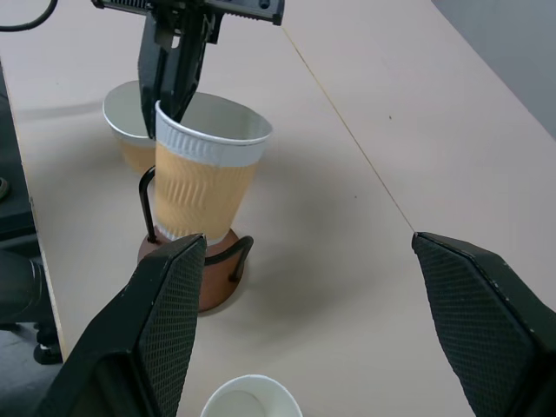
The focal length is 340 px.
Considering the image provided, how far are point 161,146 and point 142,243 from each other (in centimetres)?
17.4

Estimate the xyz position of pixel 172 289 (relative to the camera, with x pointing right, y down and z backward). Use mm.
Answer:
(-22, 17, -74)

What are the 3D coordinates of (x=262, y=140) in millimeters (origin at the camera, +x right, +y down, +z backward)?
(-6, -40, -199)

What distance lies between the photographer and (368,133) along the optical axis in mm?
503

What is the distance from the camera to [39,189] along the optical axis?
348 mm

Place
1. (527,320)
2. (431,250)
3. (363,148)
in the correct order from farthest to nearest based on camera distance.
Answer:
(363,148)
(431,250)
(527,320)

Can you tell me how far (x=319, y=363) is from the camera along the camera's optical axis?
0.339 m

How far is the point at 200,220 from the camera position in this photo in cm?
22.4

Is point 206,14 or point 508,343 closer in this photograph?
point 508,343

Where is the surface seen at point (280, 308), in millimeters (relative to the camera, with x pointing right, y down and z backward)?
(7, 102, -354)

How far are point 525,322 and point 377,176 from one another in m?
0.424

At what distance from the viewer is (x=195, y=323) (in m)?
0.092

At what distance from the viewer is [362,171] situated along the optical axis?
1.531ft

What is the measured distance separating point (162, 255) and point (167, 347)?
20 millimetres

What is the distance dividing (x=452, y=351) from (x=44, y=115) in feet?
1.490

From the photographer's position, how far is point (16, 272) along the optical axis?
47.1 cm

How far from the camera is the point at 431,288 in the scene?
3.70 inches

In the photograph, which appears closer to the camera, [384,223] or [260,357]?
[260,357]

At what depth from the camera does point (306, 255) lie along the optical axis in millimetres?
388

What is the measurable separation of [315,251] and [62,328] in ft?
0.845

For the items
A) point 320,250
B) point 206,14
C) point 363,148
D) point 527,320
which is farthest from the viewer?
point 363,148

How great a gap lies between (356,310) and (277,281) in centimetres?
9.2

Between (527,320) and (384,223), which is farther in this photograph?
(384,223)
